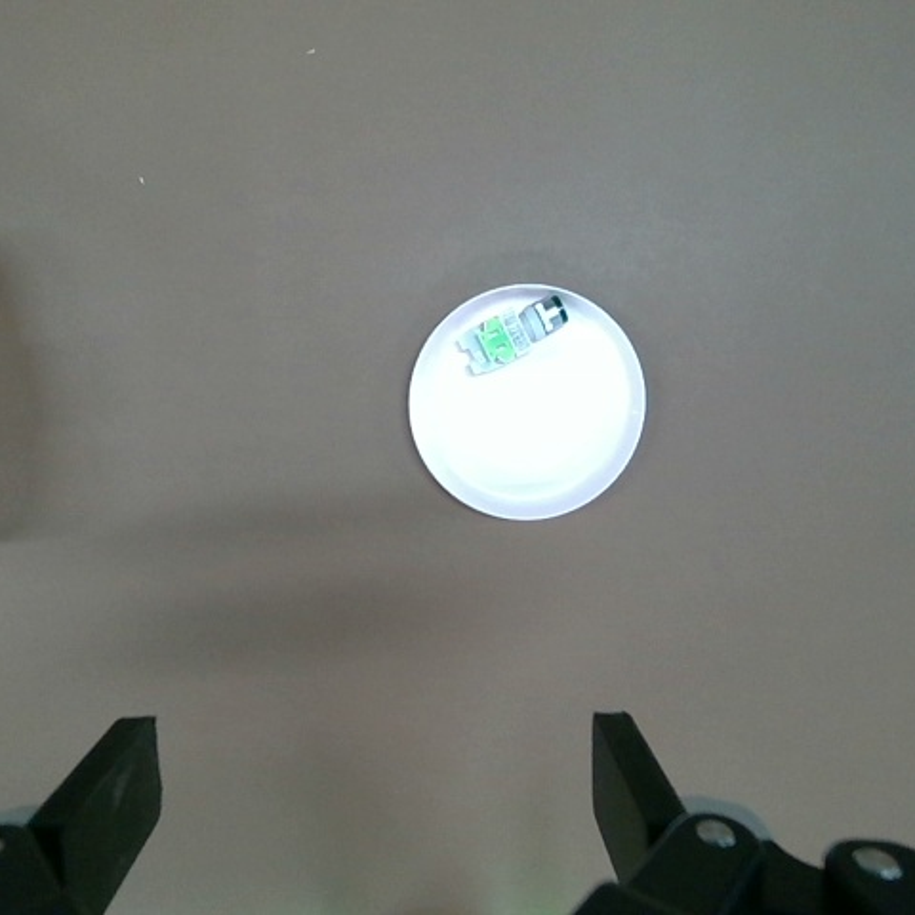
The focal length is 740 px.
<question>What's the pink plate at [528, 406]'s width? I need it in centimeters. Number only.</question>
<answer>18.5</answer>
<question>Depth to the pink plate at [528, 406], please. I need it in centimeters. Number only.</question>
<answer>59.2</answer>
